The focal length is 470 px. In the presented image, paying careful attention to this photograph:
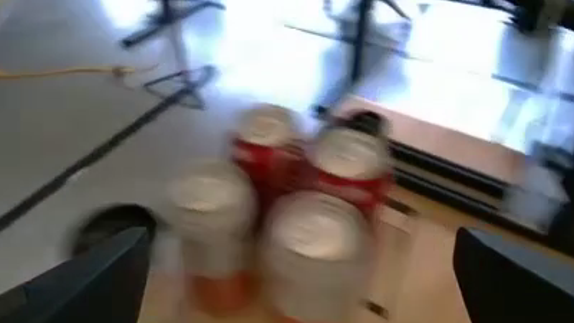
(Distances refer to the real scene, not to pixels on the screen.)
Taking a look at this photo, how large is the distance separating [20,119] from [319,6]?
2000mm

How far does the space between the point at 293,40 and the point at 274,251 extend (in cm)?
263.6

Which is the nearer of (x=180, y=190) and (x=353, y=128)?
(x=180, y=190)

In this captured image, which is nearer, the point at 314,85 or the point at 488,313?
the point at 488,313

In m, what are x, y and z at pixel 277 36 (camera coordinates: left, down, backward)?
(0.064, -0.766, -2.860)

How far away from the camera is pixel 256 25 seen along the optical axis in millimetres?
2968

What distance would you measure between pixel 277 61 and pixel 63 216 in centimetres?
144.3

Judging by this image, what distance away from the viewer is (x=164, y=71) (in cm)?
253.9

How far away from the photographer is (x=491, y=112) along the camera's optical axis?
2.305 metres

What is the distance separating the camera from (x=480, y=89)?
96.57 inches

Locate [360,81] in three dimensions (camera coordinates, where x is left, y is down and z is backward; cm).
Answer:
(-38.6, -42.7, -250.9)

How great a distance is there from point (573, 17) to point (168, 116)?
1.735m

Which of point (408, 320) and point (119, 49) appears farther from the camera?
point (119, 49)

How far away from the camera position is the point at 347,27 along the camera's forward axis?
9.618 feet

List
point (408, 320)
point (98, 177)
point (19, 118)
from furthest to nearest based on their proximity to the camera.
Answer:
1. point (19, 118)
2. point (98, 177)
3. point (408, 320)

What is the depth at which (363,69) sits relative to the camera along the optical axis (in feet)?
8.241

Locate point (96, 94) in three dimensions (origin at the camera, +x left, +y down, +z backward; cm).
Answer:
(99.7, -35.3, -236.2)

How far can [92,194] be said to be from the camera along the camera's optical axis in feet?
5.996

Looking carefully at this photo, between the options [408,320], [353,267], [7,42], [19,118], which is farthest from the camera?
[7,42]

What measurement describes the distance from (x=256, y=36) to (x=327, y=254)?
2708 mm

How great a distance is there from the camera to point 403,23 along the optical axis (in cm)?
300.9

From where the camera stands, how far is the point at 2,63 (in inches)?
102.19

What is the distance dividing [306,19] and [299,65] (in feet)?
1.892
